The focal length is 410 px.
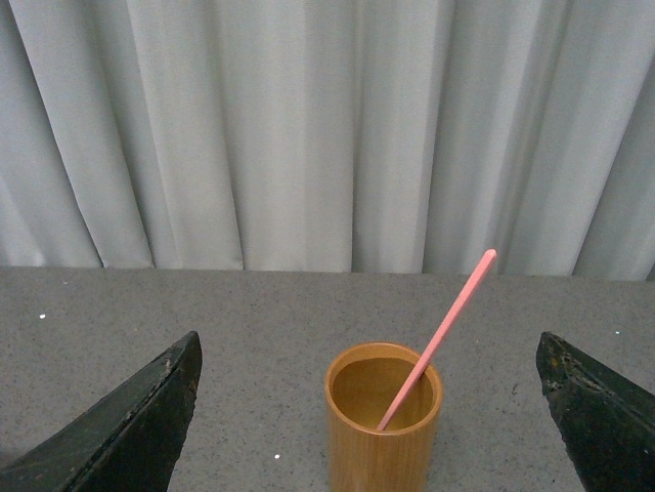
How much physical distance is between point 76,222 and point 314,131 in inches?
15.06

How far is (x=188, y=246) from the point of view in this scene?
615 millimetres

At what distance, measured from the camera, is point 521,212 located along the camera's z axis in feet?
2.114

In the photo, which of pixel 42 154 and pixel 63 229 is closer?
pixel 42 154

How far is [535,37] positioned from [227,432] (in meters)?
0.557

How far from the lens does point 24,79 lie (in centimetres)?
49.9

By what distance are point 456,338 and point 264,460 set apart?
27.1cm

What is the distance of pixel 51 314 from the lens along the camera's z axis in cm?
54.5

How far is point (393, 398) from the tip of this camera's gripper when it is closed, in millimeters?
260

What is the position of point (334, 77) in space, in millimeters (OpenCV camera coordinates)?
(7, -212, 496)

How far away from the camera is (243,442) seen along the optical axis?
387mm

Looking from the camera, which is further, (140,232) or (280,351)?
(140,232)

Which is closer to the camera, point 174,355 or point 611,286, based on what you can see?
point 174,355

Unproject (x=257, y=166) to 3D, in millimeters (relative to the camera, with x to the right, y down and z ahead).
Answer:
(-100, -119, 575)

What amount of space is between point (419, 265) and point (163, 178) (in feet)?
1.298

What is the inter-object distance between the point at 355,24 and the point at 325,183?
0.654 feet

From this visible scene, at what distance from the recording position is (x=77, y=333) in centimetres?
51.4

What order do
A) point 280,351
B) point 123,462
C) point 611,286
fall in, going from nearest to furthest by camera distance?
point 123,462, point 280,351, point 611,286

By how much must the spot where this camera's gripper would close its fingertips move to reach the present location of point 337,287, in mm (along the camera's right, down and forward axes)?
(5, 31, 499)

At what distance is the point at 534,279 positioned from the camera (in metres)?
0.621

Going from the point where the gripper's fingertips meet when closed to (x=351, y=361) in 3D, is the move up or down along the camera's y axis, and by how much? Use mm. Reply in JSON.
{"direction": "down", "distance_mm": 63}

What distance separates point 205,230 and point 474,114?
1.350ft

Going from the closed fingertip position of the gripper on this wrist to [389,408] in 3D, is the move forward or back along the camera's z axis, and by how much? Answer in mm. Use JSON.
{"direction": "forward", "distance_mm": 209}

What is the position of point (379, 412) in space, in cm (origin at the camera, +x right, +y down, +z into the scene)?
(4.3, 13.7, 34.4)

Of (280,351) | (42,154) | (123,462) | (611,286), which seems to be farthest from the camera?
(611,286)

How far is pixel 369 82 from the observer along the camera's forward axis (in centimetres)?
53.1

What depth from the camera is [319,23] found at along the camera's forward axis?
0.462 m
